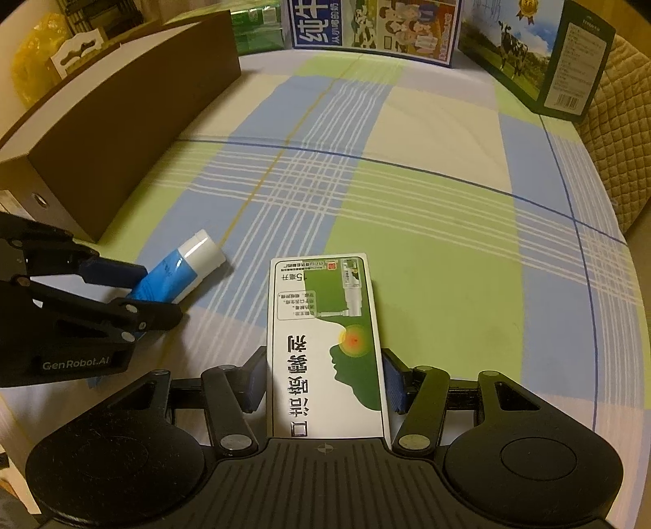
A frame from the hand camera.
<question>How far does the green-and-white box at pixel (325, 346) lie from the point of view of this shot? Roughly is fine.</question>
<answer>129 mm.</answer>
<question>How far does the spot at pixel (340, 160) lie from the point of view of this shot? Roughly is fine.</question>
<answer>262 mm.</answer>
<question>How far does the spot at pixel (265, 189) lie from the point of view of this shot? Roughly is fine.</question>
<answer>248 mm.</answer>
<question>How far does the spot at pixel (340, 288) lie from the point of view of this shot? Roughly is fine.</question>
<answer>145 mm.</answer>
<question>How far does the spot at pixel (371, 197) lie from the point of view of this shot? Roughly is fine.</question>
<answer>238 mm.</answer>
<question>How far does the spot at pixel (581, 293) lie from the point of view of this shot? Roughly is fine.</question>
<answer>185 mm.</answer>
